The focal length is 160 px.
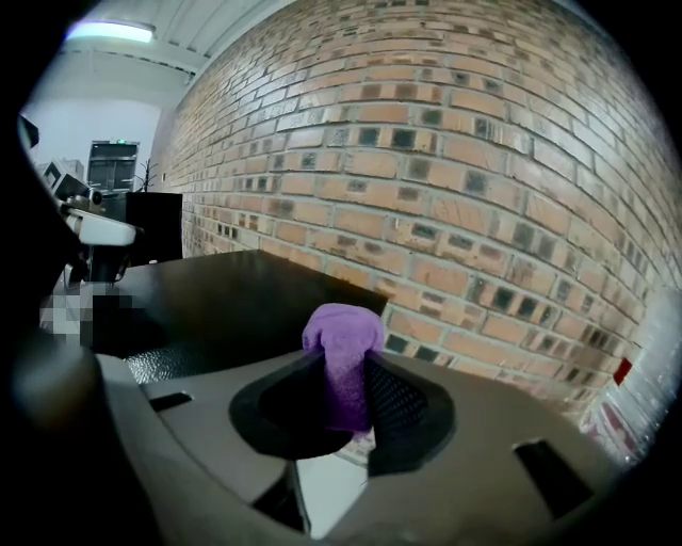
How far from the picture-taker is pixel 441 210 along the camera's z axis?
0.25 metres

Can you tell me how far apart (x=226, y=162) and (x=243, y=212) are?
0.883ft

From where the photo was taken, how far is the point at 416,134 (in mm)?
238

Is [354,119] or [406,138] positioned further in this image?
[354,119]

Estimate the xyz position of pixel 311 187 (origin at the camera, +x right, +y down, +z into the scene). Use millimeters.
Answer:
(-73, -196, 356)

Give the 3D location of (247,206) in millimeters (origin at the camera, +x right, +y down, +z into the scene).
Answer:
(-315, -209, 470)

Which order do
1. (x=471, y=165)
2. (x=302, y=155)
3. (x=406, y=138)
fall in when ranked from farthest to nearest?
1. (x=302, y=155)
2. (x=406, y=138)
3. (x=471, y=165)

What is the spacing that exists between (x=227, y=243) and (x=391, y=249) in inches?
24.60

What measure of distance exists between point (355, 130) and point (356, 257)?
0.28m

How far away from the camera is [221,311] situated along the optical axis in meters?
0.18

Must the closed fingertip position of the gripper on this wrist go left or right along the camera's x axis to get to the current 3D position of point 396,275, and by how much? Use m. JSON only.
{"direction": "right", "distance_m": 0.117}

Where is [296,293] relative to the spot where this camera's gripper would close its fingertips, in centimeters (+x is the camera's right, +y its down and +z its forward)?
(-7.3, -0.9, 16.8)

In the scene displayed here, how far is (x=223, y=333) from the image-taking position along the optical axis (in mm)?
157

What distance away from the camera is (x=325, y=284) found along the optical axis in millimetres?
332

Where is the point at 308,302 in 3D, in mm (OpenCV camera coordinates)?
(-56, 55, 258)

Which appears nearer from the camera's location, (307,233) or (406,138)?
(406,138)

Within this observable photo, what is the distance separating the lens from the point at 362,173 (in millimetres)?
300

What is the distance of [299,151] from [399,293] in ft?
1.37

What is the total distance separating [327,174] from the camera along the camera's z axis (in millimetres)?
333

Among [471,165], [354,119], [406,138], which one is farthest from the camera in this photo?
[354,119]

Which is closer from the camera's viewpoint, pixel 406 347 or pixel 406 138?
pixel 406 138

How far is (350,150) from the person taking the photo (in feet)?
0.98

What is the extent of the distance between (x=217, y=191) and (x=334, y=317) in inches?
30.53

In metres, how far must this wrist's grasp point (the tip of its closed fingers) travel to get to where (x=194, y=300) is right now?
0.22

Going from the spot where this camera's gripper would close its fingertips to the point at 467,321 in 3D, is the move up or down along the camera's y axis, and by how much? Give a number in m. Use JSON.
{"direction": "down", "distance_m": 0.053}

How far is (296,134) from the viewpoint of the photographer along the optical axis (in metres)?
0.34

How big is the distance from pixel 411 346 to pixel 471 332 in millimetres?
132
